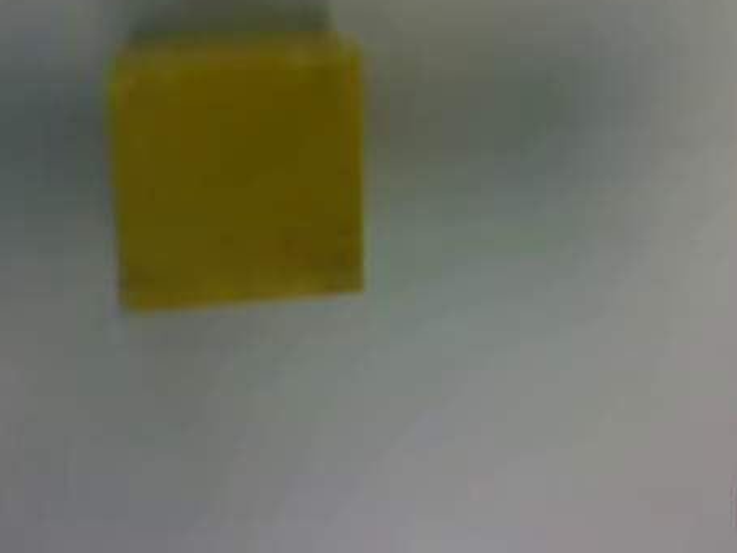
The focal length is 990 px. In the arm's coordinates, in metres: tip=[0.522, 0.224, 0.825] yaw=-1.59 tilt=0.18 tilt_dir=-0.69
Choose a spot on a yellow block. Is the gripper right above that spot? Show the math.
Yellow block: at (237, 185)
Where the gripper would land: (336, 282)
Offset right in the picture ~ -0.016 m
Offset up in the picture ~ 0.017 m
Picture right, in the arm's axes = (cos(yaw), sin(yaw)) = (cos(-1.59), sin(-1.59)) = (-0.019, -1.000)
Picture up, in the arm's axes = (-sin(yaw), cos(yaw)) = (1.000, -0.019)
Move = offset right * picture right + offset up * picture up = -0.016 * (-0.019, -1.000) + 0.017 * (1.000, -0.019) = (0.017, 0.016) m
New position = tip + move = (0.522, 0.224) + (0.017, 0.016) = (0.539, 0.240) m
Length of the move = sqrt(0.017**2 + 0.016**2) = 0.023 m
Lined up (within 0.02 m)? 0.023 >= 0.02, so no
